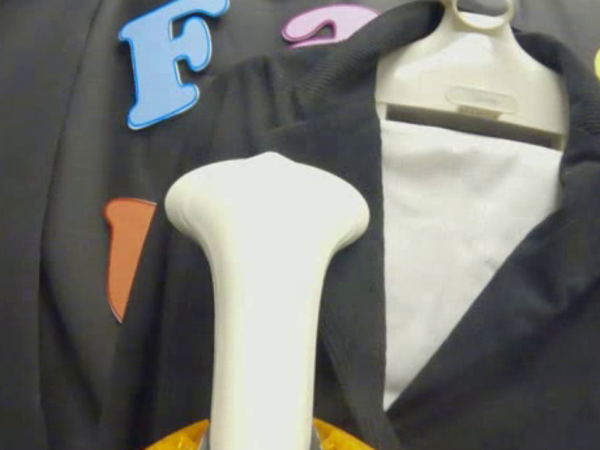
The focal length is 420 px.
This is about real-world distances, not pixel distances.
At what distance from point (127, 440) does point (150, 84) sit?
75.2cm

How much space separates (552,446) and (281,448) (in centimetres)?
19.4

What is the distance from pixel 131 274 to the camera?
0.70 meters

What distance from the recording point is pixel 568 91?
0.751 ft

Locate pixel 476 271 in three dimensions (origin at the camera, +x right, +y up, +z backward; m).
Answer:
(0.099, -0.028, -0.218)

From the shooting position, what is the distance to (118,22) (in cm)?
81.2

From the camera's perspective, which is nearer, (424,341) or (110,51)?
(424,341)

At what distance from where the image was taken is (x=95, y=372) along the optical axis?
69.3 centimetres

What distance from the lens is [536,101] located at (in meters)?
0.24

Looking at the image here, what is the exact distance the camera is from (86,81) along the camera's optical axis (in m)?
0.77

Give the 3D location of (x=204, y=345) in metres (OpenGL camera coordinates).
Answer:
(-0.059, -0.086, -0.248)

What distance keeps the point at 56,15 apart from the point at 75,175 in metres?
0.42

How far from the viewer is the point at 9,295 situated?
2.141ft

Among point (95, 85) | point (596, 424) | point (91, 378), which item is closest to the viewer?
point (596, 424)

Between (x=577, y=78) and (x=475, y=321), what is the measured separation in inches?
7.86

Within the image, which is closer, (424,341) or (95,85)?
(424,341)

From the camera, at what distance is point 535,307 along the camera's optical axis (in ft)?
0.63
